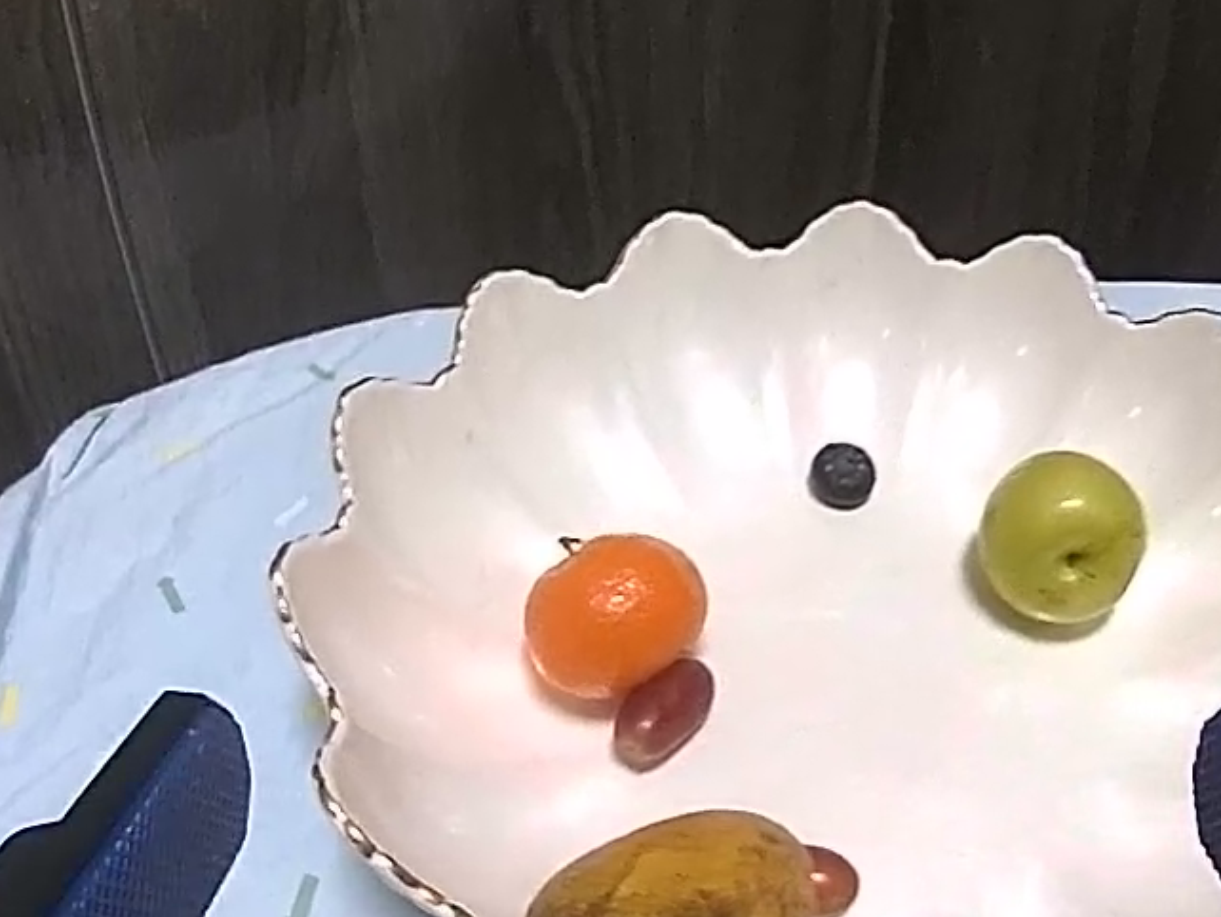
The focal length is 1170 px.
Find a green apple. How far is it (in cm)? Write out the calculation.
Position in the image: (1064, 545)
Endpoints: (1021, 631), (1095, 460)
Apparent size = sqrt((1095 - 1021)^2 + (631 - 460)^2) = 186 px
True size: about 5.2 cm
Depth = focal length * true size / apparent size = 1170 * 5.2 / 186 = 32.7 cm
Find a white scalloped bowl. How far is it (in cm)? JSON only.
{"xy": [1117, 335], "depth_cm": 35.7}
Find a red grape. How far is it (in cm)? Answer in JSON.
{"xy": [664, 716], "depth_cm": 28.3}
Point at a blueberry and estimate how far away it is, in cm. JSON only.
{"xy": [841, 472], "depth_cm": 36.0}
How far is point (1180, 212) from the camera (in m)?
0.564
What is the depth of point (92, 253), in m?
0.410
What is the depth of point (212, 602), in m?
0.324
